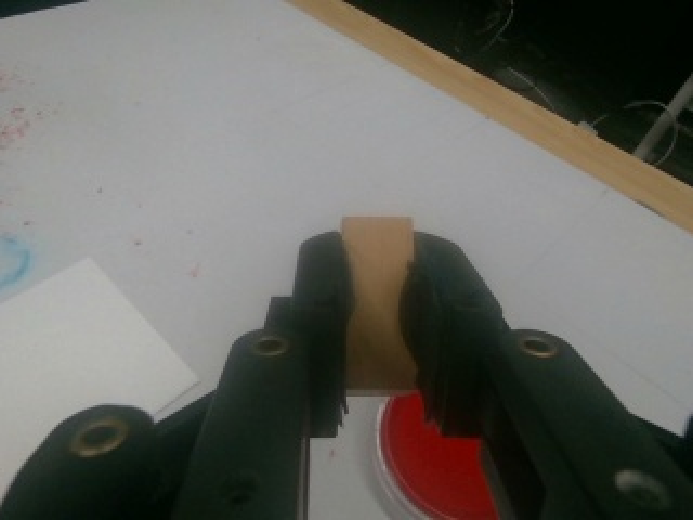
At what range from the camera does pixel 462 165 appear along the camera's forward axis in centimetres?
37.7

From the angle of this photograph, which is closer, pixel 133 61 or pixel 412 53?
pixel 133 61

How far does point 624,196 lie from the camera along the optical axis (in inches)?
14.90

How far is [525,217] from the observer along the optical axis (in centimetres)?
34.7

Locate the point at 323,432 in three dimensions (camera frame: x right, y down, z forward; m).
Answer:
(-0.004, 0.030, 0.081)

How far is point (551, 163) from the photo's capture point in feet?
1.295

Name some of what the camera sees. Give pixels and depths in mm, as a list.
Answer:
- wooden block (377, 297): 100 mm

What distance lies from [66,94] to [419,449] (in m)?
0.381

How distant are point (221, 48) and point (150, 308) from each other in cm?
30.3

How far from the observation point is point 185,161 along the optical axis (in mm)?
342

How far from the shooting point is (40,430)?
0.697 ft

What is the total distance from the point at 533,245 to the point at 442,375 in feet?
0.903

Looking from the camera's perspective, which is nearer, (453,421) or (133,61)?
(453,421)

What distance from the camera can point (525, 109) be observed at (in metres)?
0.479

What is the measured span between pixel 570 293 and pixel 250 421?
293mm

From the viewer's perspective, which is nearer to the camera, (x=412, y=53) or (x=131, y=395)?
(x=131, y=395)

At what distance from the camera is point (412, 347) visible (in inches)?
3.73

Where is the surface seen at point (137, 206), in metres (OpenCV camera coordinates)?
(-0.139, -0.035, 0.309)
